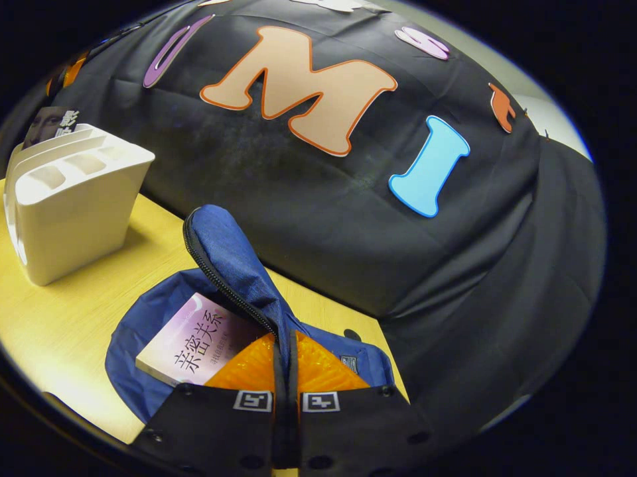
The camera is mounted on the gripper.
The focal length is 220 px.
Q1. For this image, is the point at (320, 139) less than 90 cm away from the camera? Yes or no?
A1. Yes.

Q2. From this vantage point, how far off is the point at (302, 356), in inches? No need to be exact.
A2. 4 in.

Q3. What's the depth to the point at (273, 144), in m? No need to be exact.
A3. 0.42 m.

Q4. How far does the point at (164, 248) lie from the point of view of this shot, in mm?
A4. 357 mm.

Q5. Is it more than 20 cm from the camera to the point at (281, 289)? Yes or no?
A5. Yes.

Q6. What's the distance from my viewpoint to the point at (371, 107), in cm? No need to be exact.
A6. 39 cm.

